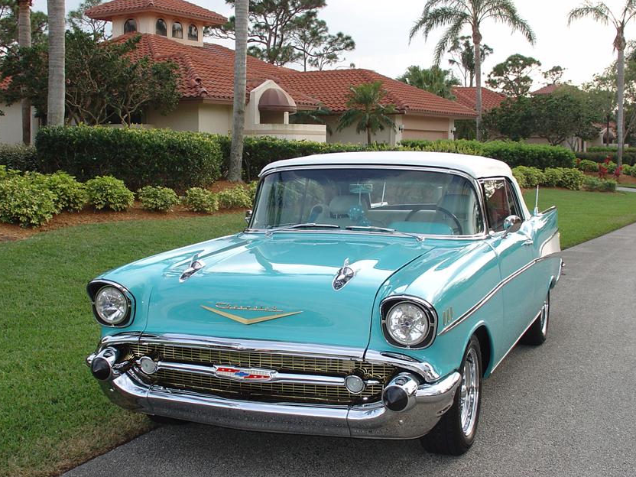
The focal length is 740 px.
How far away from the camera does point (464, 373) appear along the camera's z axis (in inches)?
164

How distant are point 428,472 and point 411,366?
77cm

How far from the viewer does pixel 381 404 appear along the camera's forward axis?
3.55 m

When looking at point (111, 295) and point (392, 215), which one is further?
point (392, 215)

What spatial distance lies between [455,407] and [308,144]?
16527mm

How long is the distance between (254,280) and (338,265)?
491mm

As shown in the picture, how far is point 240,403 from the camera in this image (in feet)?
12.1

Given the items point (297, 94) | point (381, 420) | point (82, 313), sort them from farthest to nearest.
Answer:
point (297, 94)
point (82, 313)
point (381, 420)

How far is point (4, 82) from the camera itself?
26747 mm

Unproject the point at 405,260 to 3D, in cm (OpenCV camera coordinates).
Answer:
(50, 12, 424)

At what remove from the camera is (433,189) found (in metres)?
5.00

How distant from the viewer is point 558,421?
469cm

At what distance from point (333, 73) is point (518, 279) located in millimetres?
30808

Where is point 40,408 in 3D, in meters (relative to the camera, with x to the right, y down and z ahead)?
(-1.79, 1.09, 4.72)

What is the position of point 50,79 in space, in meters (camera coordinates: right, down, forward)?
(-5.04, -3.00, 13.94)

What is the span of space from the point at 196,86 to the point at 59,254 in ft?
50.0

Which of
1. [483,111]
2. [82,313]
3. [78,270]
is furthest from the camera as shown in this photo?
[483,111]

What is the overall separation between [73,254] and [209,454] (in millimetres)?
5818

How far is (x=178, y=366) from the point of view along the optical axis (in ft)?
12.6

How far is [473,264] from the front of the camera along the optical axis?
4.35 m

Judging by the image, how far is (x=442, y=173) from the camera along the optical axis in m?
5.02

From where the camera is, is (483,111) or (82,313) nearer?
(82,313)

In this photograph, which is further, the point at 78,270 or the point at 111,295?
the point at 78,270
